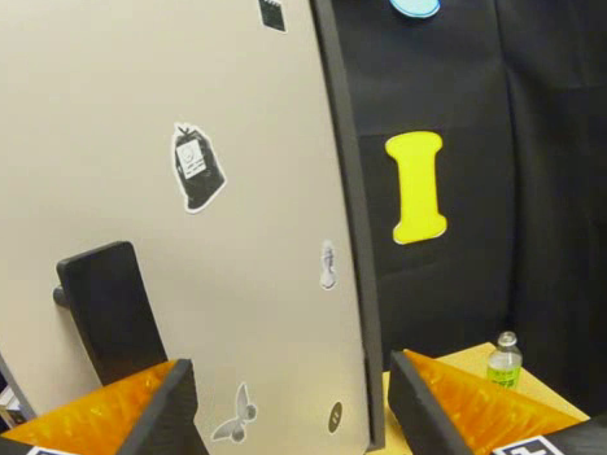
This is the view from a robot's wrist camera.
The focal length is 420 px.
Prompt: how about point x=388, y=117, is it farther than 20 inches from the camera
Response: Yes.

Prompt: What's the camera depth reading for point x=371, y=149?
Response: Roughly 37.5 inches.

Prompt: How far off is point x=413, y=200 from point x=404, y=268?
Response: ~7.8 inches

Prompt: How far off is point x=503, y=147 from whoever took this picture?
Response: Its depth is about 41.1 inches.

Prompt: From where this photo was taken, how far away is point x=413, y=200?
Response: The depth is 39.7 inches.

Prompt: Estimate the camera's range to point x=439, y=158.
Response: Point x=439, y=158 sits about 39.6 inches away.

